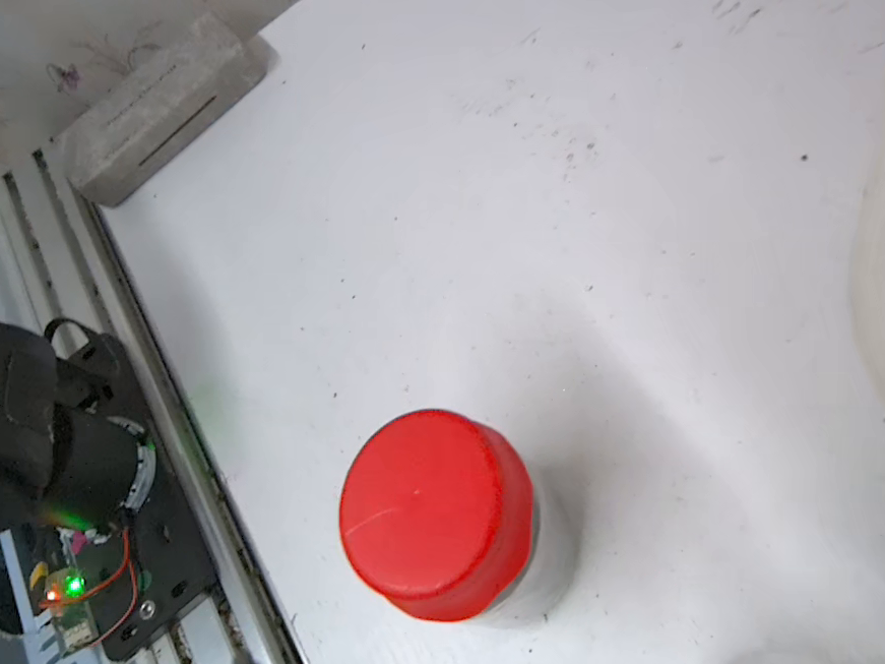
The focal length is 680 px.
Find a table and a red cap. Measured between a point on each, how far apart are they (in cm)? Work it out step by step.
Table: pixel (604, 251), depth ≈ 41.9 cm
Red cap: pixel (437, 514), depth ≈ 24.2 cm
Gap across the image ≈ 13.0 cm
Depth gap = 41.9 - 24.2 = 17.7 cm
Distance = sqrt(gap across the image^2 + depth gap^2) = sqrt(13.0^2 + 17.7^2) = 22.0 cm
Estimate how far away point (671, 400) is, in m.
0.37
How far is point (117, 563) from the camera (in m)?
0.40
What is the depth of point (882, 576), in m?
0.32
